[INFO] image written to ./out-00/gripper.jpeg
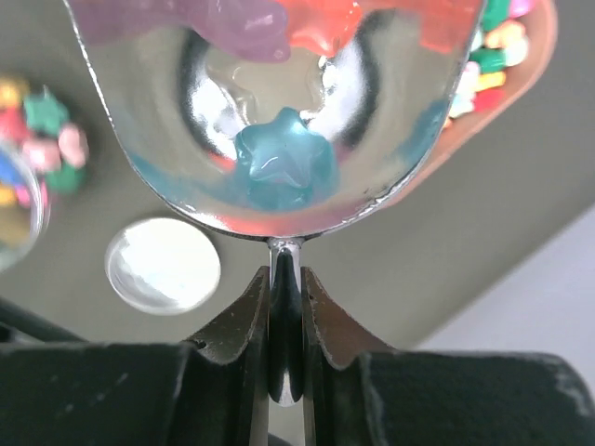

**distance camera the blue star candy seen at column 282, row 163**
Maybe 3.1 in.

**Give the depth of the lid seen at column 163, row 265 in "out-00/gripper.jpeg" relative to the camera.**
Around 11.9 in.

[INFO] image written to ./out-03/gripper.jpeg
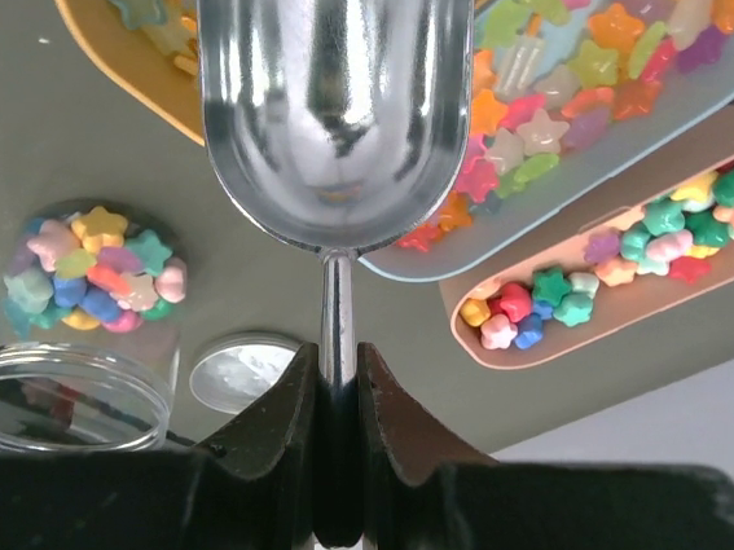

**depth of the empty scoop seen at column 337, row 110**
I'd say 4.3 in.

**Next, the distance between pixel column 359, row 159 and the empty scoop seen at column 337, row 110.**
Somewhere around 0.5 in.

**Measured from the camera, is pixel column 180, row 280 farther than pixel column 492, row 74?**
yes

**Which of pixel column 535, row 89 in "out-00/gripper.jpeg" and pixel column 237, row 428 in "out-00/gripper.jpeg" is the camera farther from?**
It's pixel column 535, row 89 in "out-00/gripper.jpeg".

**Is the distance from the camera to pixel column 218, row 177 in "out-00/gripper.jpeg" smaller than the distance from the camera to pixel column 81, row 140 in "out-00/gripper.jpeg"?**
yes

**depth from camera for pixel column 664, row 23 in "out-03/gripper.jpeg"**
Roughly 8.0 in from the viewpoint.

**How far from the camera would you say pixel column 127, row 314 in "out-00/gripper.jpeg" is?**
It's 12.6 in away.

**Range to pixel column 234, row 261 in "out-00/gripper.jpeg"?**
I'd estimate 12.6 in.

